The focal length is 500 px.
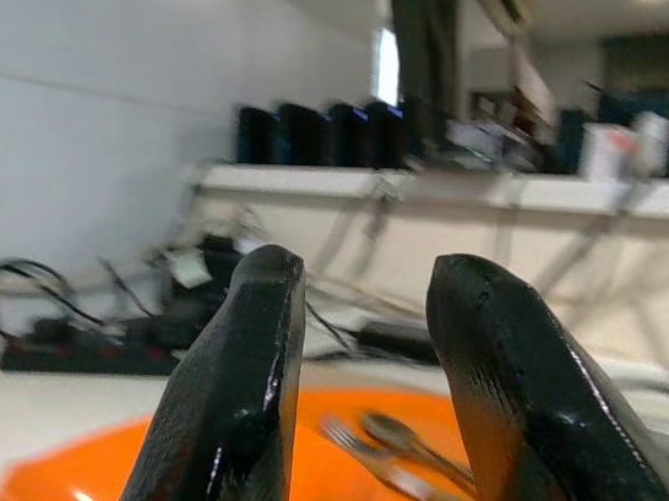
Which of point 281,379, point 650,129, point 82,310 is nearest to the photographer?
point 281,379

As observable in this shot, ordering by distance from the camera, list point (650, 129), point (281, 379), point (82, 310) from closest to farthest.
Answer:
point (281, 379) → point (650, 129) → point (82, 310)

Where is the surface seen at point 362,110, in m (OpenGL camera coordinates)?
(0.043, 0.230, -0.805)

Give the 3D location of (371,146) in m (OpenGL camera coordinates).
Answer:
(0.057, 0.166, -0.781)

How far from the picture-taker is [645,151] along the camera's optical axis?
0.550m

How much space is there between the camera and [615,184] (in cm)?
56.9

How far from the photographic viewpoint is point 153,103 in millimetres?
801

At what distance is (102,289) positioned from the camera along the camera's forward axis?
0.731 m

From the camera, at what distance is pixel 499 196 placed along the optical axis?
61.4cm

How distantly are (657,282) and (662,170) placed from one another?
0.124 metres

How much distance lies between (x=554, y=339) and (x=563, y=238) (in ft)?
1.928

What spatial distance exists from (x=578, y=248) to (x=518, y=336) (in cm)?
58.7

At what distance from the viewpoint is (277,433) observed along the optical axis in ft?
0.196

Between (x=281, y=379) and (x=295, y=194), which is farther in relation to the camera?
(x=295, y=194)

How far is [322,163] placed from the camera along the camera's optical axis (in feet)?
2.715

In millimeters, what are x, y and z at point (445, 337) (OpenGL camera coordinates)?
(21, -17, -96)

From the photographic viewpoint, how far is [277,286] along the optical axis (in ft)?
0.252

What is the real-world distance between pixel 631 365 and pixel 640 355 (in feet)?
0.049

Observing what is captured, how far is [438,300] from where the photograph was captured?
3.95 inches

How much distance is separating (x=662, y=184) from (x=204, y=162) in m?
0.690

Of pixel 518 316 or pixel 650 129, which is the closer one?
pixel 518 316

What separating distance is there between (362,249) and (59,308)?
1.417ft

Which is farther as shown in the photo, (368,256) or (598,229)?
(368,256)
